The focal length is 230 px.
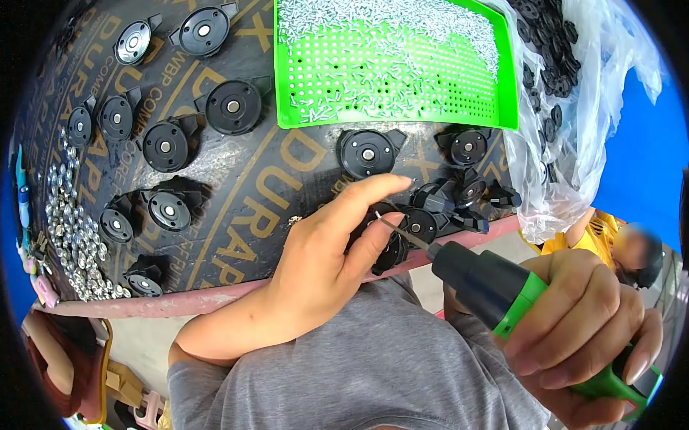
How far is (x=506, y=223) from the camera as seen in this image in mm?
271

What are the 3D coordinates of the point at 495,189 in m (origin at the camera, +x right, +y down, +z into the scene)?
(0.191, -0.034, 0.243)

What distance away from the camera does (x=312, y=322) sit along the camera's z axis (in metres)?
0.157

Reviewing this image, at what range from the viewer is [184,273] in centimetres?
18.6

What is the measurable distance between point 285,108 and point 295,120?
12mm

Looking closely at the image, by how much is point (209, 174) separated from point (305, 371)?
0.182 metres

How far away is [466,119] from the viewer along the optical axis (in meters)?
0.199

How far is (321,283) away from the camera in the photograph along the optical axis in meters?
0.143

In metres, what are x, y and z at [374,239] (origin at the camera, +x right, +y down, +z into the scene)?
(0.020, 0.017, 0.153)

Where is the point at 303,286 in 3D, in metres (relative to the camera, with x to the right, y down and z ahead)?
(-0.027, 0.047, 0.143)

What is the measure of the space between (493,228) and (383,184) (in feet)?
0.752

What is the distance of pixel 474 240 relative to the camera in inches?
10.29

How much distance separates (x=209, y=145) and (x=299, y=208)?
0.320 feet

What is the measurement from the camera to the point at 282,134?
0.570 feet

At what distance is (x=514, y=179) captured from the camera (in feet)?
0.814

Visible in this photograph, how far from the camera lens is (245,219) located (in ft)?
0.616

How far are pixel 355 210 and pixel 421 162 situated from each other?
0.375 feet
